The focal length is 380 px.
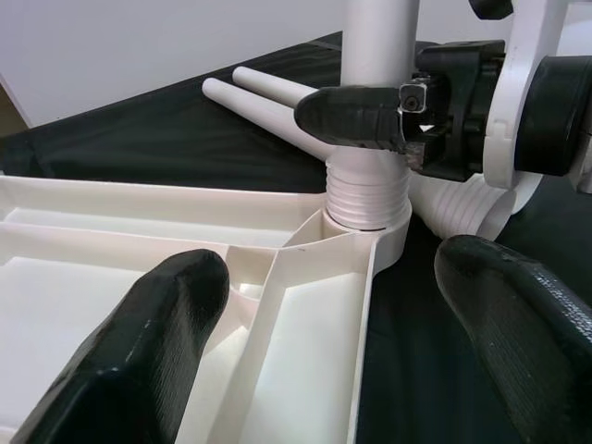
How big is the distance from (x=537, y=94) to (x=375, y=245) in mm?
107

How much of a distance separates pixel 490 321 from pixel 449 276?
0.019 metres

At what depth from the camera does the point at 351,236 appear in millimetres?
212

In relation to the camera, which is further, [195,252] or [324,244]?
[324,244]

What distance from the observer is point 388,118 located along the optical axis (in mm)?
150

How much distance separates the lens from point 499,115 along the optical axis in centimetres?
13.6

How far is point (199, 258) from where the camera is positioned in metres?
0.091

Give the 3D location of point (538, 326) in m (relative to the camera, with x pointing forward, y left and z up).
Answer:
(0.065, -0.042, -0.018)

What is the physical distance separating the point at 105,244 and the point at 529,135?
234 millimetres

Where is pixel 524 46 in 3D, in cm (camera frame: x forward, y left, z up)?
(13.2, -7.9, 6.2)

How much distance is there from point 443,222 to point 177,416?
19.0cm

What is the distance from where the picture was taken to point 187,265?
0.084 m

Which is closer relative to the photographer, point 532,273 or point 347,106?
point 532,273

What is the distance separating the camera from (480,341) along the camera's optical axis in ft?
0.271

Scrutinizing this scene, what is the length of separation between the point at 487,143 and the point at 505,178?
0.055 ft

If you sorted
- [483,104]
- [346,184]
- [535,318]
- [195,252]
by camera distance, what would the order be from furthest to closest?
[346,184]
[483,104]
[195,252]
[535,318]

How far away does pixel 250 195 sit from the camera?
0.848 feet

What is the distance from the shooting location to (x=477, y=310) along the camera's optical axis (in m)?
0.084

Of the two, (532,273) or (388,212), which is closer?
(532,273)

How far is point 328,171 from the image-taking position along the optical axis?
0.723ft

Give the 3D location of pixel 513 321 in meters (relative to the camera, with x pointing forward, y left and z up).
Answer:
(0.072, -0.041, -0.019)

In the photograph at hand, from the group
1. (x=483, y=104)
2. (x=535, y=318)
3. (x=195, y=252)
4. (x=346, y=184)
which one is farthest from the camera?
(x=346, y=184)
